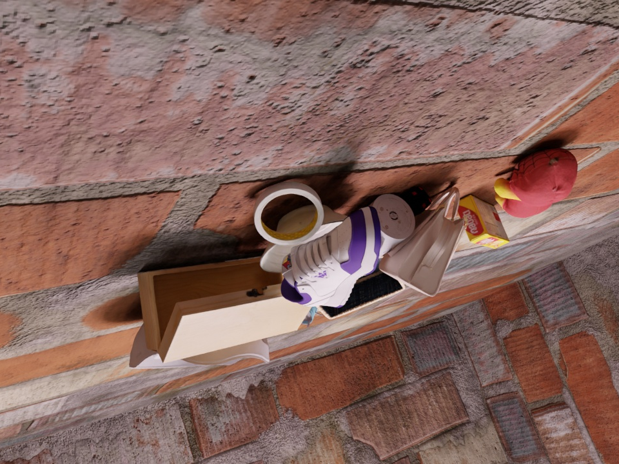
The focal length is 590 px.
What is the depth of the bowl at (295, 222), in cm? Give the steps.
Edges: (260, 266), (330, 208)
Physical span: about 14.3 cm
Span in pixels = sqrt((330 - 260)^2 + (266 - 208)^2) = 91 px
Distance from the camera = focal length * physical span / span in pixels = 590 * 14.3 / 91 = 92.7 cm
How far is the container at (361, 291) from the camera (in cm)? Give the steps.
Edges: (322, 314), (395, 278)
Physical span: about 17.1 cm
Span in pixels = sqrt((395 - 322)^2 + (314 - 278)^2) = 81 px
Distance from the camera = focal length * physical span / span in pixels = 590 * 17.1 / 81 = 124.6 cm
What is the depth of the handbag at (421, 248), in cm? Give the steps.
Edges: (458, 191), (399, 283)
Physical span: about 19.7 cm
Span in pixels = sqrt((458 - 399)^2 + (283 - 191)^2) = 109 px
Distance from the camera = focal length * physical span / span in pixels = 590 * 19.7 / 109 = 106.6 cm
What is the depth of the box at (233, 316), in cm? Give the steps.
Edges: (139, 332), (309, 309)
Physical span: about 27.9 cm
Span in pixels = sqrt((309 - 139)^2 + (332 - 309)^2) = 172 px
Distance from the camera = focal length * physical span / span in pixels = 590 * 27.9 / 172 = 95.7 cm
